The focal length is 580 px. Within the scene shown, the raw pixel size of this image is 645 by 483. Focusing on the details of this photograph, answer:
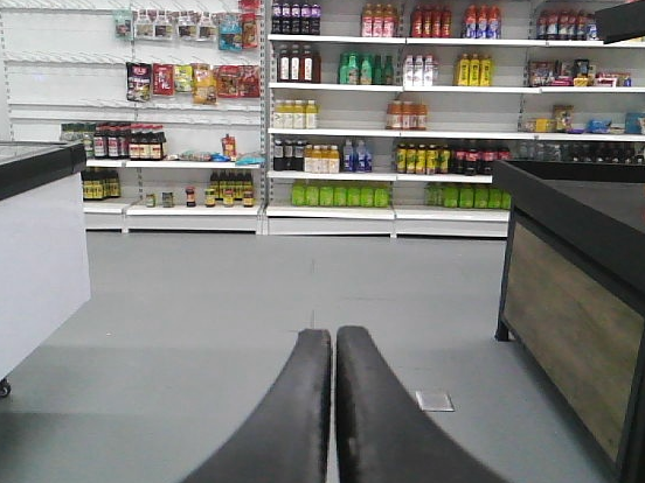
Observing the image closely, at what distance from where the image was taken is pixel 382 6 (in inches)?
146.94

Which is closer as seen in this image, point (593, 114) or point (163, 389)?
point (163, 389)

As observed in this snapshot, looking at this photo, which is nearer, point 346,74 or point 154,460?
point 154,460

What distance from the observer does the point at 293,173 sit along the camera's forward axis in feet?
12.698

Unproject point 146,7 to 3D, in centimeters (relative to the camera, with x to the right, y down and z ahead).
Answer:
(-118.0, -157.7, 388.8)

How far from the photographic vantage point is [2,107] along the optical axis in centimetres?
403.9

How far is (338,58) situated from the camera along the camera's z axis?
3941mm

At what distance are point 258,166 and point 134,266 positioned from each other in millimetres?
1105

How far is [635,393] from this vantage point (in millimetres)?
1339

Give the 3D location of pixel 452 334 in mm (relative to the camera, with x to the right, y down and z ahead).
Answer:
(547, 391, 2445)

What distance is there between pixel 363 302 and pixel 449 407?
0.926m

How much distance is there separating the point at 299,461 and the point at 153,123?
4232mm

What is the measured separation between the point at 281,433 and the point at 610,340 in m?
1.583

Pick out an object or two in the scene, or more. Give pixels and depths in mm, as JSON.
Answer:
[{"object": "grey floor", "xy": [192, 316], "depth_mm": 2580}]

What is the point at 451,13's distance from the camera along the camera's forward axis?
12.362 ft

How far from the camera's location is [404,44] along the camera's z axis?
3.854 metres

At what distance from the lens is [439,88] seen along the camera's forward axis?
146.51 inches

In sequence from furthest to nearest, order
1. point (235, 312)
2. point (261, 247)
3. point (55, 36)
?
1. point (55, 36)
2. point (261, 247)
3. point (235, 312)
